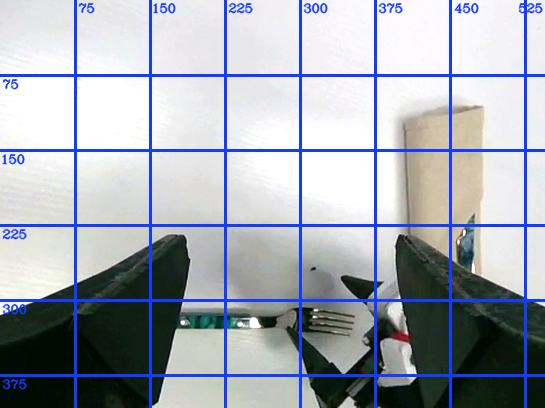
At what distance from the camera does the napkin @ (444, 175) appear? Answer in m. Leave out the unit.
0.45
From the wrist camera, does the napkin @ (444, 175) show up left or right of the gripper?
right
